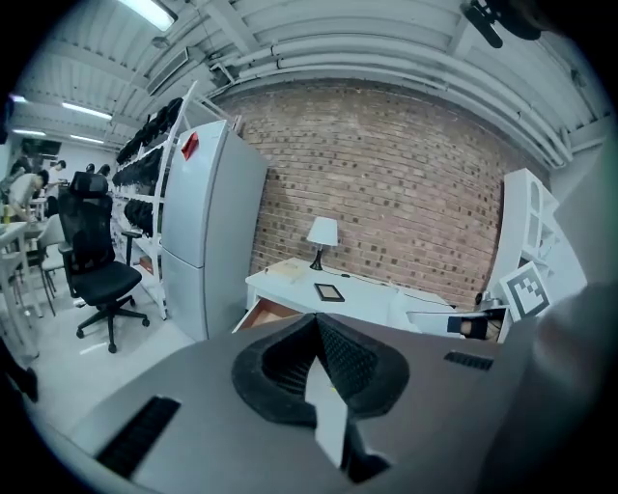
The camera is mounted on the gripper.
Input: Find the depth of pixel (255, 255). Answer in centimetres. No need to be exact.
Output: 130 centimetres
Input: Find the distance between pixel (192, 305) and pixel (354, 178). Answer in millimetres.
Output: 1459 millimetres
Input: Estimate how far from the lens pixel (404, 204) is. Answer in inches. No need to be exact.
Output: 38 inches
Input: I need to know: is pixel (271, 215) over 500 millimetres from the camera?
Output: yep
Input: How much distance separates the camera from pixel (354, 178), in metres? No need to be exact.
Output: 1.02 metres
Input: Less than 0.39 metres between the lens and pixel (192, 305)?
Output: nope
